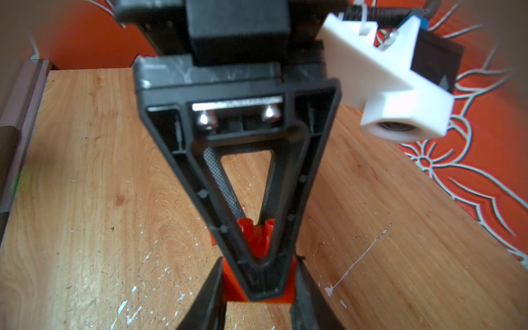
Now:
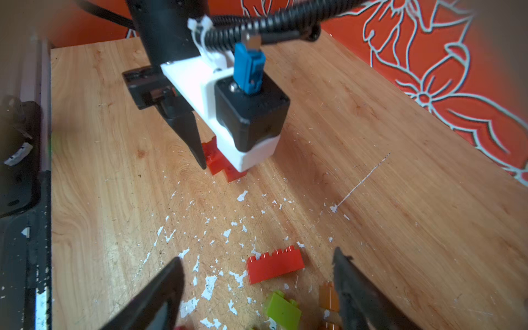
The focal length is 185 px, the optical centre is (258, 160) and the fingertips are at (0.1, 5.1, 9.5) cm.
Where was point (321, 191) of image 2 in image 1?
[316, 266]
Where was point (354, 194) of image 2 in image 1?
[352, 272]
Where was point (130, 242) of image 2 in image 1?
[81, 322]
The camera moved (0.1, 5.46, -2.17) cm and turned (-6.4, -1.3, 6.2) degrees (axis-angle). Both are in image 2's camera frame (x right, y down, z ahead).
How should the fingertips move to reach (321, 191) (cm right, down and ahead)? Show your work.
Match in image 1: (316, 266)
Lens distortion: small, but non-square pixels can throw off triangulation
Estimated depth ≈ 29.7 cm
Right of the camera ≈ 10.1 cm
Down from the camera ≈ 4.6 cm
From the fingertips = (right, down, depth) − fingertips = (10.1, 4.6, 29.7) − (0.1, 5.1, 9.5) = (10.0, -0.5, 20.2) cm
Would closing now pinch that exact spot? no
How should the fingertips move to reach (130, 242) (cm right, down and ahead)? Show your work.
Match in image 1: (81, 322)
Lens distortion: small
With the camera's turn undone = (81, 322) rotated by (6.4, 1.3, -6.2) degrees = (119, 301)
Parallax in y = 301 − 242 = 59 px
Pixels from centre = 301 − 160 = 141 px
Depth = (focal length × move down − pixels from centre × move ahead) / parallax = (185 × 5.46 − 141 × (-2.17)) / 59 = (1010.1 − (-305.97)) / 59 = 1316.07 / 59 = 22.3 cm
Right of the camera ≈ -15.4 cm
Down from the camera ≈ 9.3 cm
From the fingertips = (right, down, depth) − fingertips = (-15.4, 9.3, 22.3) − (0.1, 5.1, 9.5) = (-15.5, 4.2, 12.8) cm
Would closing now pinch that exact spot? no
